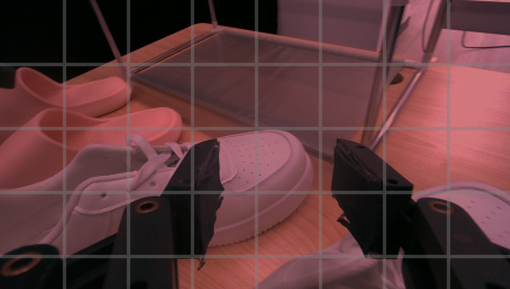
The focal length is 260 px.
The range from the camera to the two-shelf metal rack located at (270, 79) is 447 mm.
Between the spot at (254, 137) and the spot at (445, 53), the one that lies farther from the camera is the spot at (445, 53).
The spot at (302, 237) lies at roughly 235 mm from the camera.
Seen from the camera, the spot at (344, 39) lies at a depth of 1543 mm.
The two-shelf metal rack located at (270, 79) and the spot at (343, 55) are 146 mm apart.
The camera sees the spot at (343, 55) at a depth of 477 mm.
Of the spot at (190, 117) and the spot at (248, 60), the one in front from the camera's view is the spot at (190, 117).
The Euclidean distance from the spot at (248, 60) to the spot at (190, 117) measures 185 mm.
